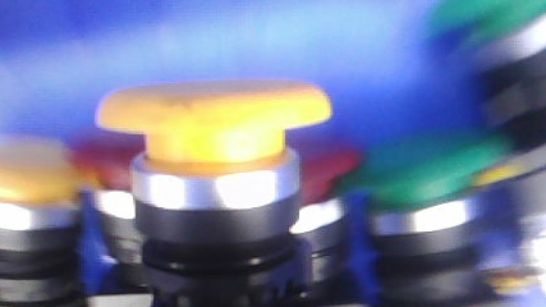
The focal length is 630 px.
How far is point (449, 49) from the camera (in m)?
0.166
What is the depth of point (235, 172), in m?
0.100
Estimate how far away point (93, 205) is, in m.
0.164
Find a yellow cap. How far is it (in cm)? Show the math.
Pixel: (203, 127)
Edge pixels: (102, 127), (296, 127)
Size in the image = 296 - 102 = 194 px
True size ≈ 3.3 cm
Depth = focal length · true size / size in the image = 630 · 3.3 / 194 = 10.7 cm
